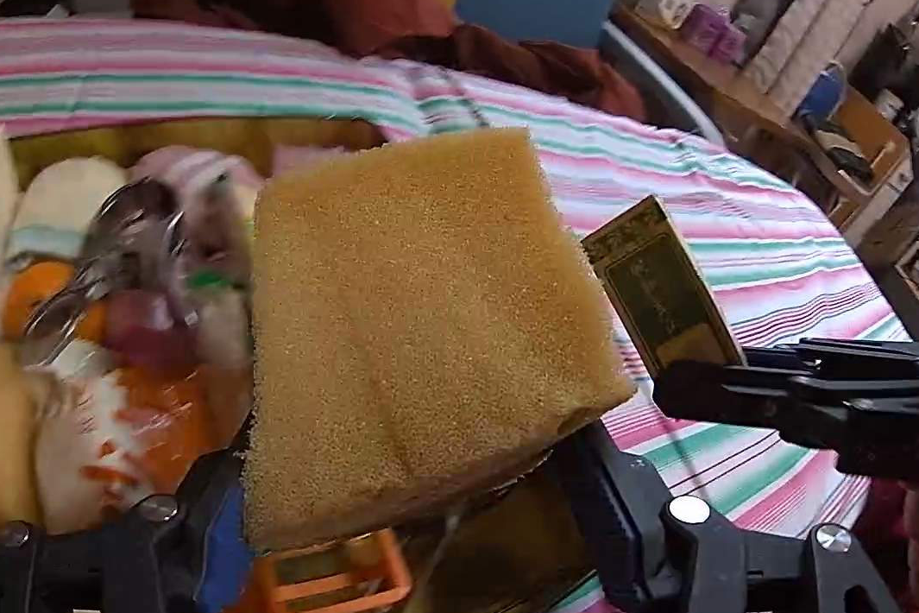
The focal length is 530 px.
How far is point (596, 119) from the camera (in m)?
0.596
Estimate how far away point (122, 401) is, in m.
0.137
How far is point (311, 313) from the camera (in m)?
0.098
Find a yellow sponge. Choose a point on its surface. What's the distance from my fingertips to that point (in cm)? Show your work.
Where the fingertips would meet: pixel (419, 399), depth ≈ 13.1 cm
Yellow sponge: pixel (425, 325), depth ≈ 9.7 cm
Ahead = object depth - fingertip depth = 9.7 - 13.1 = -3.4 cm
Right of the fingertips ≈ 0.1 cm
Down from the fingertips ≈ -2.3 cm
Total distance = √(ahead² + right² + down²) = √((-3.4)² + 0.1² + (-2.3)²) = 4.1 cm
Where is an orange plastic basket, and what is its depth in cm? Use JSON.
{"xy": [330, 592], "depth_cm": 15.1}
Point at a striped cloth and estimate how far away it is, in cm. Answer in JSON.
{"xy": [736, 212], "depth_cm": 58.5}
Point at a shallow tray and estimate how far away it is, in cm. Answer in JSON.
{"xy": [503, 575], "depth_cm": 19.5}
